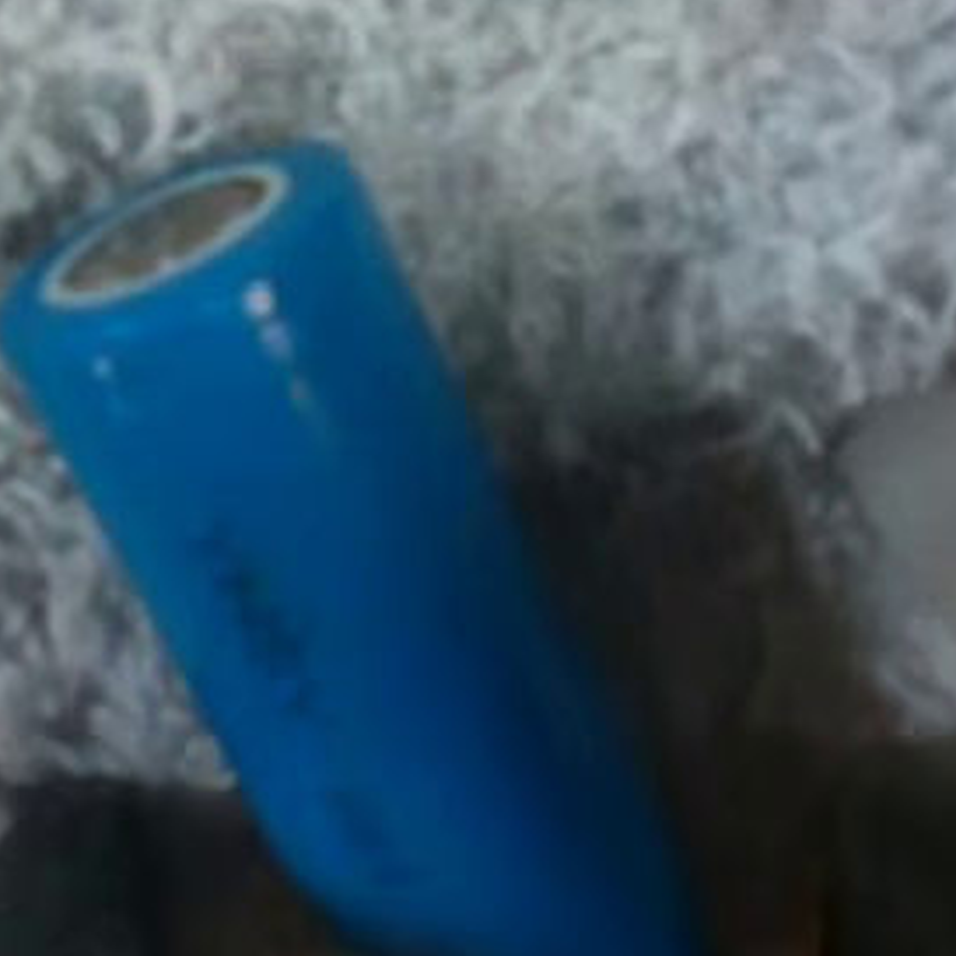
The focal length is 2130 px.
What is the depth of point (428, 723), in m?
0.086
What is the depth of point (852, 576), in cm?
10.9
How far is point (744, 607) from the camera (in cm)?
11.0
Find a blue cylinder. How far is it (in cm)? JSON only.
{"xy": [355, 618], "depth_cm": 8.4}
